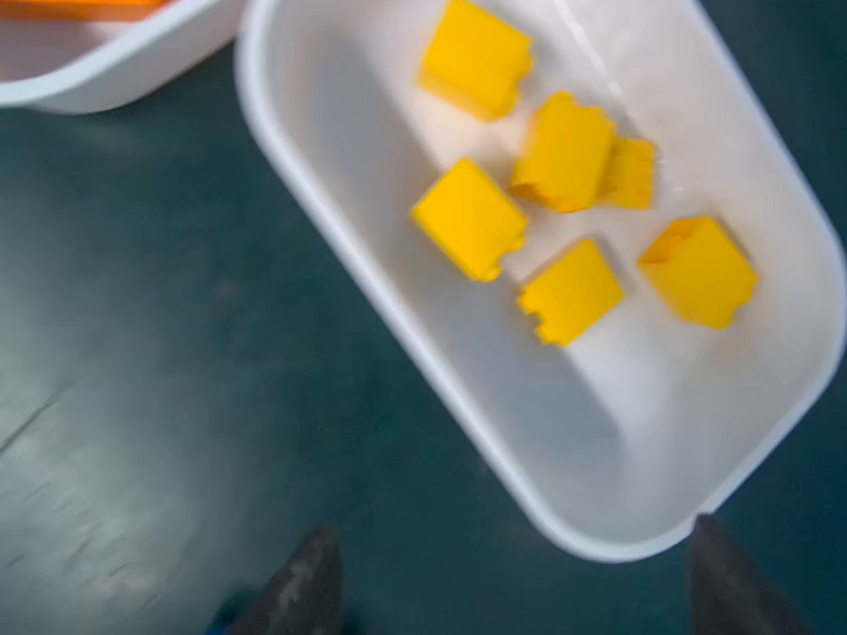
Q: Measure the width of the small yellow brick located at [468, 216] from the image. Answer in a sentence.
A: The small yellow brick located at [468, 216] has a width of 3.9cm.
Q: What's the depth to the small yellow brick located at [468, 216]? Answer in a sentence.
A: In this image, the depth of the small yellow brick located at [468, 216] is roughly 22.5cm.
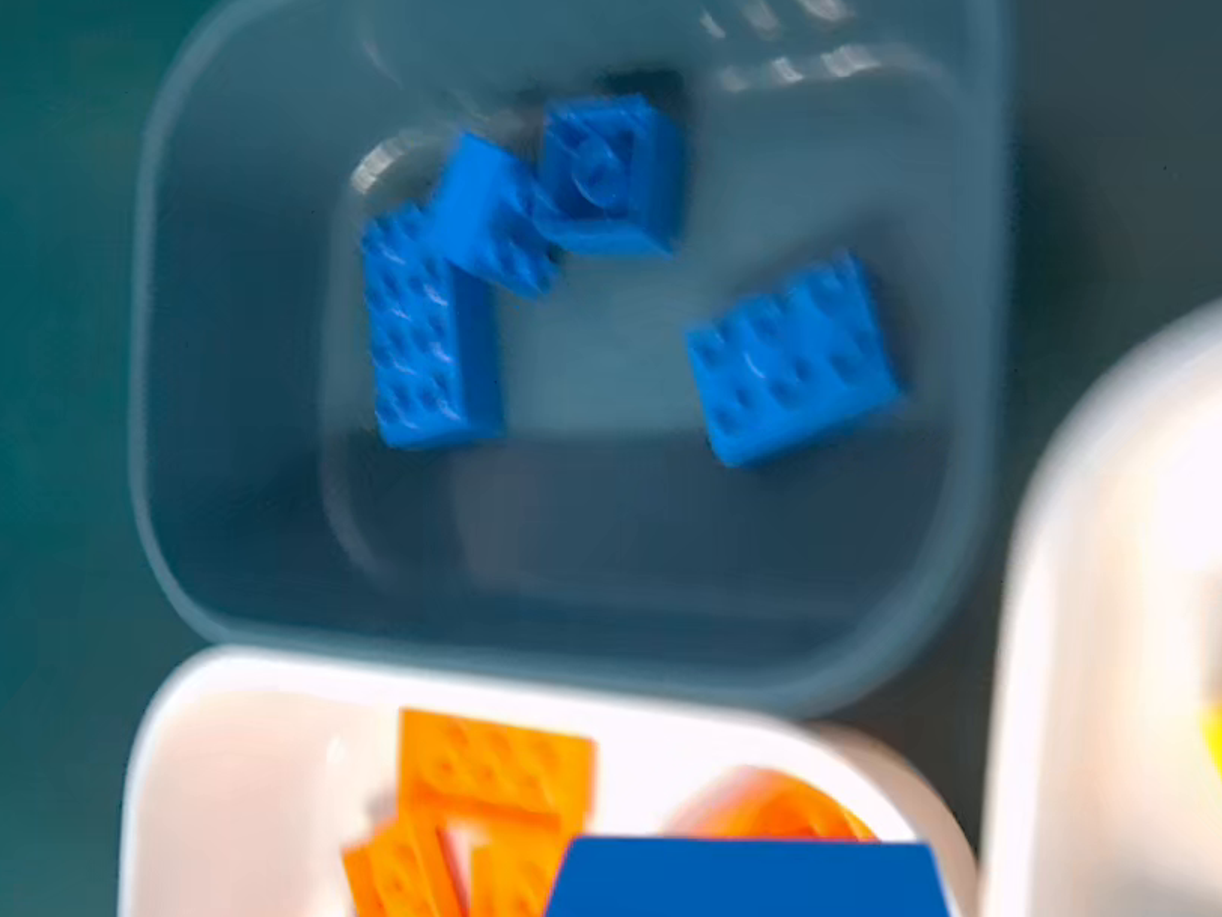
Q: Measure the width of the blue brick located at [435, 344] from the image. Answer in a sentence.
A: The blue brick located at [435, 344] has a width of 3.7cm.
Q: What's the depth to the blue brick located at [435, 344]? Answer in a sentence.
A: In this image, the depth of the blue brick located at [435, 344] is roughly 29.1cm.
